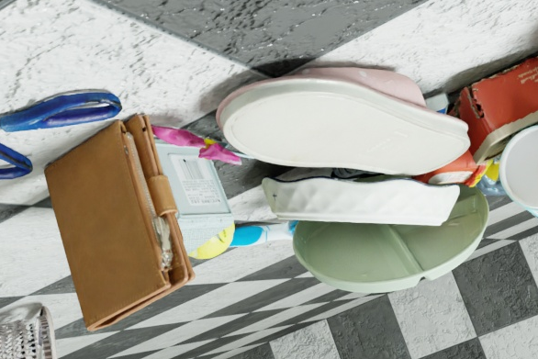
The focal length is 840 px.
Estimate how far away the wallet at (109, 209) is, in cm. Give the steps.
Edges: (94, 133), (145, 307)
Physical size parallel to the image plane ≈ 13.2 cm
Size in the image = √((145 - 94)² + (307 - 133)²) = 181 px
Distance = focal length · physical size / size in the image = 840 · 13.2 / 181 = 61.3 cm
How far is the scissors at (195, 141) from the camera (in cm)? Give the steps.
Edges: (151, 128), (241, 161)
Physical size parallel to the image plane ≈ 7.7 cm
Size in the image = √((241 - 151)² + (161 - 128)²) = 96 px
Distance = focal length · physical size / size in the image = 840 · 7.7 / 96 = 67.4 cm
